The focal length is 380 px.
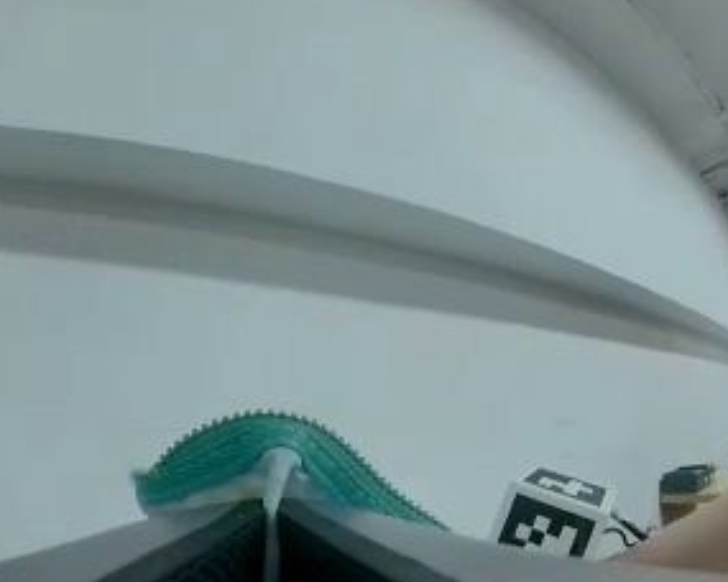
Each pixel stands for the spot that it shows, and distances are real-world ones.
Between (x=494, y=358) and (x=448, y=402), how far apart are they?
0.207 m

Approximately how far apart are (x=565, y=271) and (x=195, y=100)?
1115mm

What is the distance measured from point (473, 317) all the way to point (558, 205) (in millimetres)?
473

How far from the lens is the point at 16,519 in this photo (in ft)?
1.239

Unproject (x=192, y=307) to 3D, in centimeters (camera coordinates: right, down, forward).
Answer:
(-30.5, 2.8, 64.7)

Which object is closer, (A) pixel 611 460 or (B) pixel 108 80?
(B) pixel 108 80

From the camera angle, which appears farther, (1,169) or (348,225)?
(348,225)

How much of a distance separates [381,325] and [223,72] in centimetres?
62.2

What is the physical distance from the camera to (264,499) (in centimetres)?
9.6

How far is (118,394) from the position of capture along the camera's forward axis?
530mm

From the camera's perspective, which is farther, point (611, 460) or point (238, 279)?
point (611, 460)

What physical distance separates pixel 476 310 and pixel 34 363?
99.7cm

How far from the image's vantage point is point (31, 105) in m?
0.454

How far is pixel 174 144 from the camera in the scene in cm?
56.8

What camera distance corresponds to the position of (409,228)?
0.895 m

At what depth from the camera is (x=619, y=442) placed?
1.250 metres

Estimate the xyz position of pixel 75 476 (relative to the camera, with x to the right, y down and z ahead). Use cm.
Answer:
(-43.6, 29.3, 45.2)

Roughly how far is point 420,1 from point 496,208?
92.0 cm

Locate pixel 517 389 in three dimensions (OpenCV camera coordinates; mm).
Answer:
(416, 256, 1025)

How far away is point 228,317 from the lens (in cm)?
67.7

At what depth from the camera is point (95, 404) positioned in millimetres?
504

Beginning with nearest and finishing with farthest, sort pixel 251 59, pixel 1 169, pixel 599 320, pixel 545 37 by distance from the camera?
pixel 1 169 < pixel 251 59 < pixel 599 320 < pixel 545 37

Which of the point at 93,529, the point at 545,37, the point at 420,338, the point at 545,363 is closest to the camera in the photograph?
the point at 93,529
